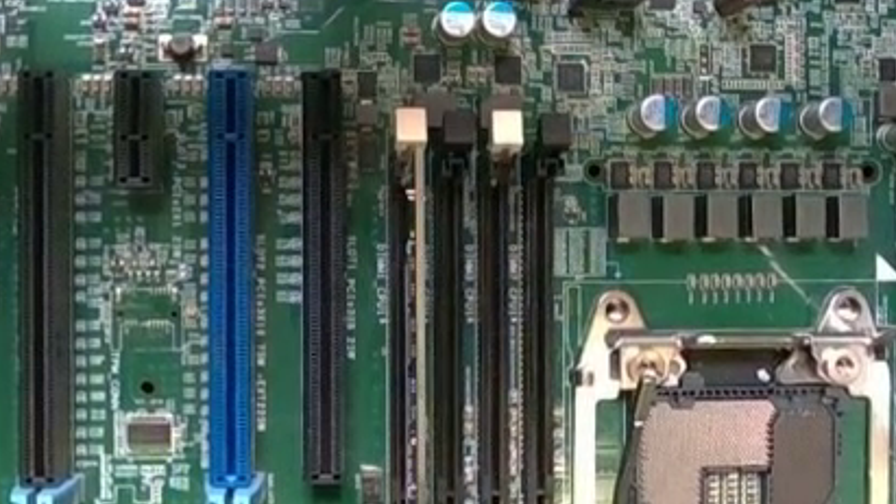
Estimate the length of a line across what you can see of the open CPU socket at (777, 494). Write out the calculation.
Actual span ≈ 7.7 cm
Edges: (573, 496), (891, 493)
Span in pixels = √((891 − 573)² + (496 − 493)²) = 318 px
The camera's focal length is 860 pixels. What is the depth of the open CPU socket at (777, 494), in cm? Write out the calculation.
Distance from the camera = focal length × actual span / span in pixels = 860 × 7.7 / 318 = 20.8 cm
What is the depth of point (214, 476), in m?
0.186
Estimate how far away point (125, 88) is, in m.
0.187
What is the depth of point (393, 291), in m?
0.196
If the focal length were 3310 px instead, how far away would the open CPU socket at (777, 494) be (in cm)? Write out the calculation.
Distance from the camera = focal length × actual span / span in pixels = 3310 × 7.7 / 318 = 80.1 cm
